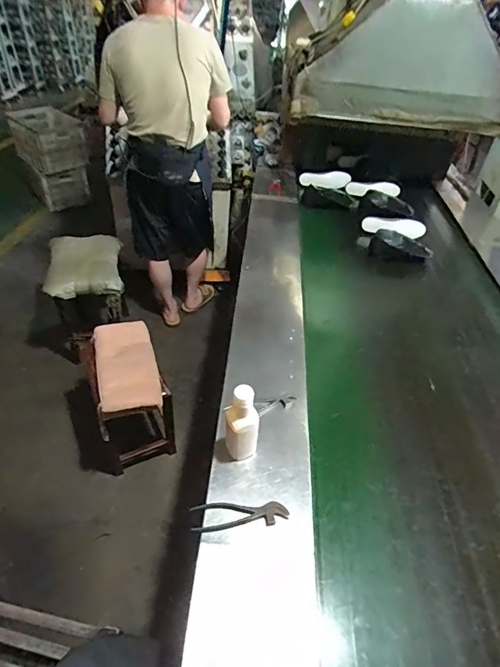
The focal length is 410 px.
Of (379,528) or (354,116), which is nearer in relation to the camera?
(379,528)

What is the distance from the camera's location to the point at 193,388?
6.403ft

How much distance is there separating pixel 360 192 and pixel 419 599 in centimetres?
192.2

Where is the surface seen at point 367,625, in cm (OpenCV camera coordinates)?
(21.2, 52.6, 74.8)

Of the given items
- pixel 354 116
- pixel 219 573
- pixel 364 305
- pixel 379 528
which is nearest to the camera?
pixel 219 573

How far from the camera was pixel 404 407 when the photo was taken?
120.2 centimetres

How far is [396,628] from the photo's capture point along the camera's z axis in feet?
2.447

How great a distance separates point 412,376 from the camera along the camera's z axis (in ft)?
4.250

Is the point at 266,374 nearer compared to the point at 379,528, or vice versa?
the point at 379,528

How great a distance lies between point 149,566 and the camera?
1.458 m

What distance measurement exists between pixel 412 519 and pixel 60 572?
120.3 cm

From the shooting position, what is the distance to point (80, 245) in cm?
192.6

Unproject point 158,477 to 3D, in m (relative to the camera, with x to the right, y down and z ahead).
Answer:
(-0.356, 0.559, 1.604)

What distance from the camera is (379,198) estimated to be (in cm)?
216.5

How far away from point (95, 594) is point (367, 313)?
1516mm

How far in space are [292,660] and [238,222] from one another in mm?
2397

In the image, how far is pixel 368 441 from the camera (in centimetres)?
108.6

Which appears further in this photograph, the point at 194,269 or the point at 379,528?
the point at 194,269

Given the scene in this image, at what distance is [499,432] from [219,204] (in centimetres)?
201.7

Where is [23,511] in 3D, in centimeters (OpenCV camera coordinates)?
(-85.3, 67.0, 155.9)

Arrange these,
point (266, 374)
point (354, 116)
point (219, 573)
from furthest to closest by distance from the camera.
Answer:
point (354, 116), point (266, 374), point (219, 573)

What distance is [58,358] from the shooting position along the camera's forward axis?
6.790 feet

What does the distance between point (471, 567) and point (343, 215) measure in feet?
5.514
